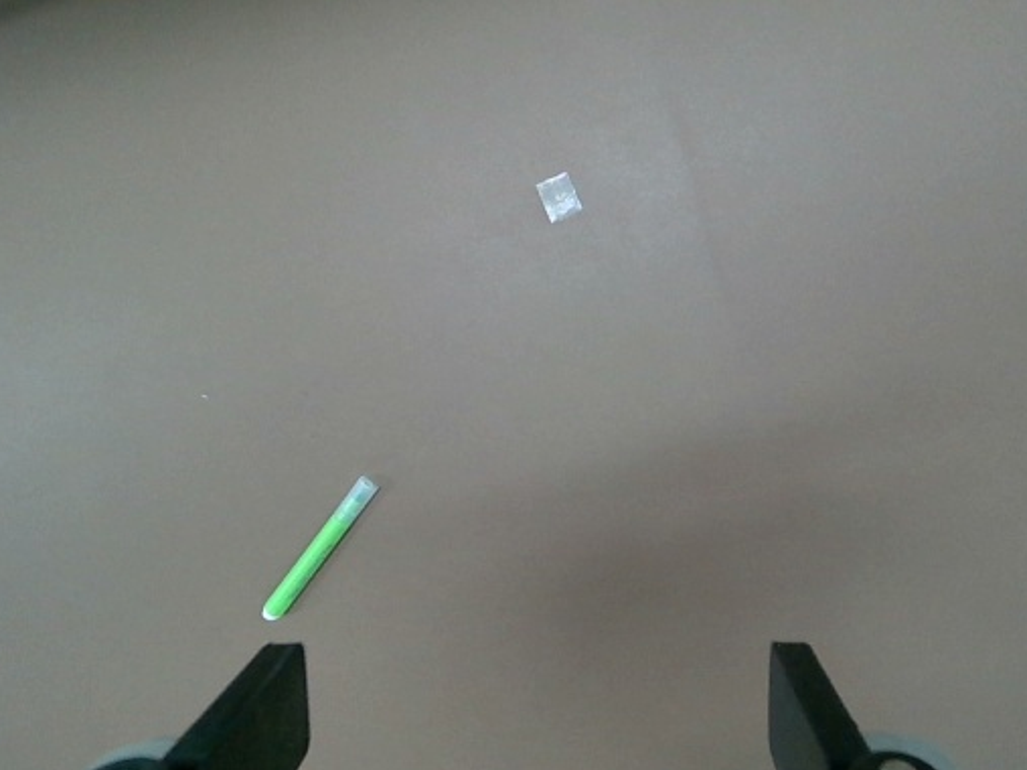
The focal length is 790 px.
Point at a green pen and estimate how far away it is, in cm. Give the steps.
Pixel: (355, 501)
Opposite edges: (267, 619), (371, 480)
Span in pixels = √((371 − 267)² + (619 − 480)²) = 174 px
Physical span ≈ 13.5 cm
Distance from the camera = focal length × physical span ÷ span in pixels = 790 × 13.5 ÷ 174 = 61.3 cm
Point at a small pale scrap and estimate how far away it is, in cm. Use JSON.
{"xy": [558, 193], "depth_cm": 55.4}
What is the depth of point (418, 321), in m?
0.570
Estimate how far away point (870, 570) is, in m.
0.560
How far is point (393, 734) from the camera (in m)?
0.598
